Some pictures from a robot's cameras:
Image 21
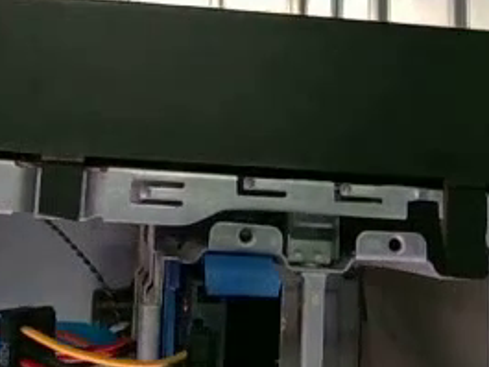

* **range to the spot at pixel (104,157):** 15.5 cm
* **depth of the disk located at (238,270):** 17.2 cm
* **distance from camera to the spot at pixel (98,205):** 16.0 cm
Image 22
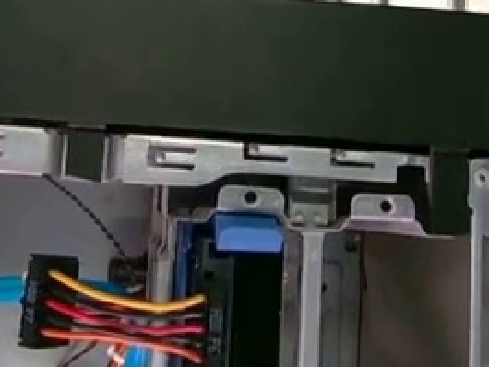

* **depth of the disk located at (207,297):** 19.4 cm
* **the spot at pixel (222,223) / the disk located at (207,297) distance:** 2.0 cm
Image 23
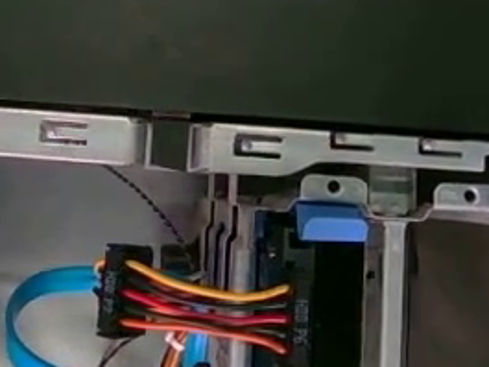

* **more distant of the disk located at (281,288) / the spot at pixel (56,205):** the spot at pixel (56,205)
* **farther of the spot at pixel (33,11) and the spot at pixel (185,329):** the spot at pixel (185,329)
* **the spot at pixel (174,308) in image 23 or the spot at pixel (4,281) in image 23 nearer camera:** the spot at pixel (174,308) in image 23
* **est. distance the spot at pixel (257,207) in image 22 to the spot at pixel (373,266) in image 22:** 13.7 cm
